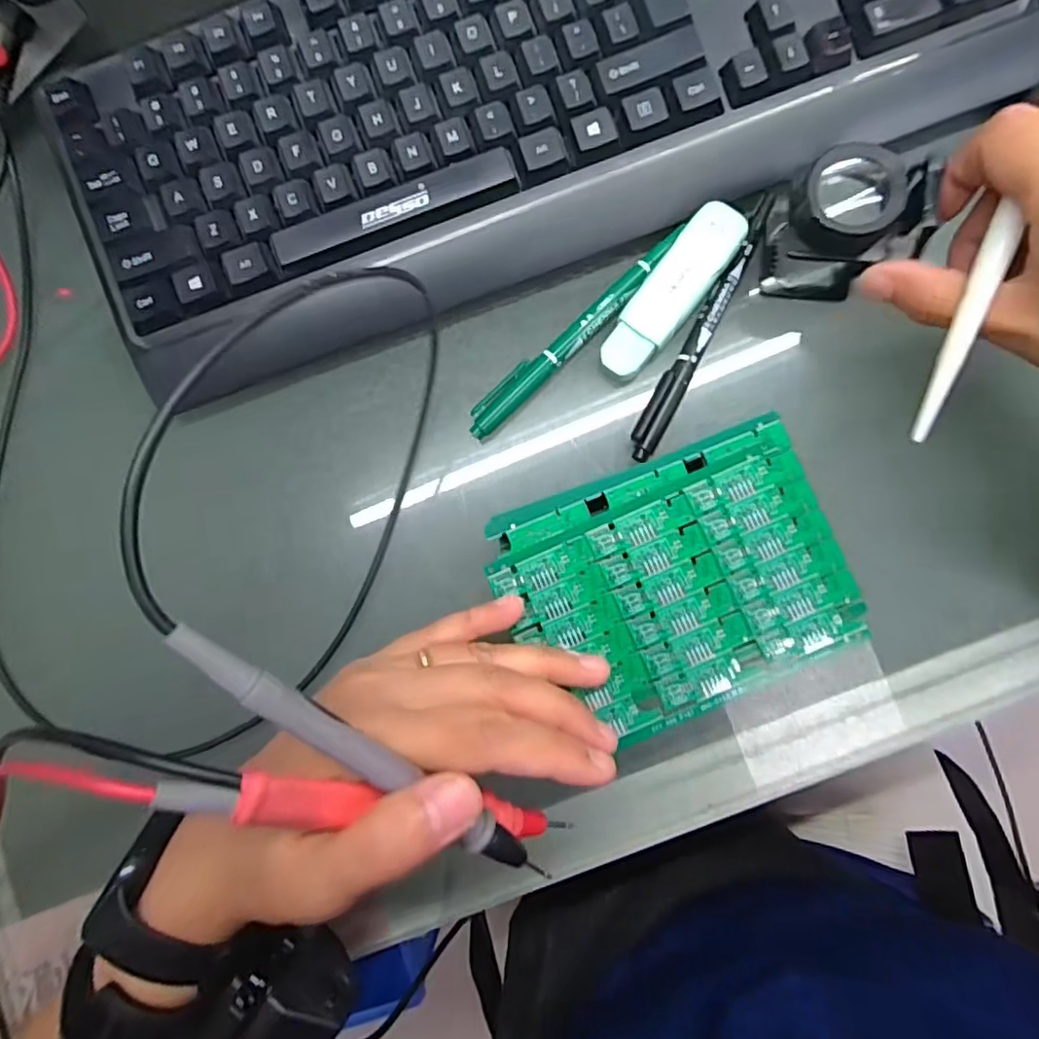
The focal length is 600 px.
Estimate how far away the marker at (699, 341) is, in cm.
27.7
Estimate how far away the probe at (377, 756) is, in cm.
17.1
